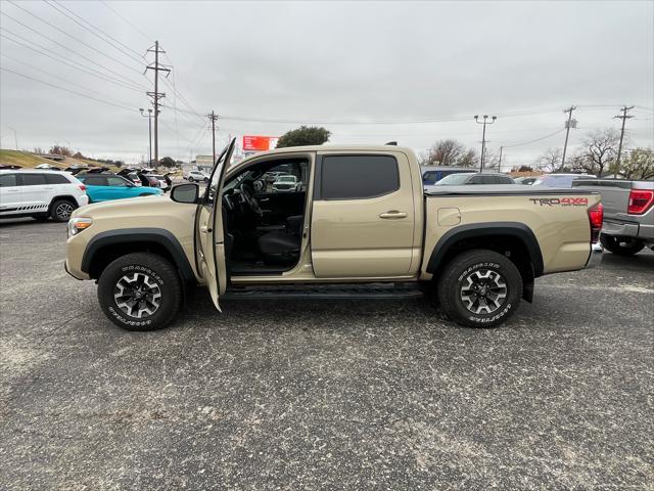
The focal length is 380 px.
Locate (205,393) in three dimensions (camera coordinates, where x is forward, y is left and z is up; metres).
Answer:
(2.79, 0.89, -1.08)

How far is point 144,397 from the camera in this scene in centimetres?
273

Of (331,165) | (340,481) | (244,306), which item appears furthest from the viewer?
(244,306)

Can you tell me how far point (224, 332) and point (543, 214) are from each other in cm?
325

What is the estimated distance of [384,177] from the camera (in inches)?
143

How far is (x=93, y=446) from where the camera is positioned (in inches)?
89.5

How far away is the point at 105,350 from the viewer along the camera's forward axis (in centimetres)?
340

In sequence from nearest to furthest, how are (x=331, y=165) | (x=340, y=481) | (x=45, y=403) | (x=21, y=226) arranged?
1. (x=340, y=481)
2. (x=45, y=403)
3. (x=331, y=165)
4. (x=21, y=226)

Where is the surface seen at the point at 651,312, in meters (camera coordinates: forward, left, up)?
(4.33, -3.68, -0.76)

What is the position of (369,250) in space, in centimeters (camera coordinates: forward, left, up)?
(362, -40, -4)

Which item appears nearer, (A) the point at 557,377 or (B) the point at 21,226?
(A) the point at 557,377

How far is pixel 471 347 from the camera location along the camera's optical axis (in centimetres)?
344

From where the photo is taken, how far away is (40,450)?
2234 millimetres

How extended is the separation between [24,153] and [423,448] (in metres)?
81.3

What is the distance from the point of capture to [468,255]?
371 centimetres

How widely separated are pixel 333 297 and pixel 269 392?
3.80 ft

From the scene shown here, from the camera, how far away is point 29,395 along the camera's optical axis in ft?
9.04

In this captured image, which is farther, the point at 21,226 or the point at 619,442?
the point at 21,226

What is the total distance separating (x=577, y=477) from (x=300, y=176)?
4137mm

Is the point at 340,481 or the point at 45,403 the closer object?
the point at 340,481

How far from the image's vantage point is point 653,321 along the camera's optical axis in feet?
13.3

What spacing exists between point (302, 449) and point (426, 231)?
2.19m

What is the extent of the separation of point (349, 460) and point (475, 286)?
221 centimetres
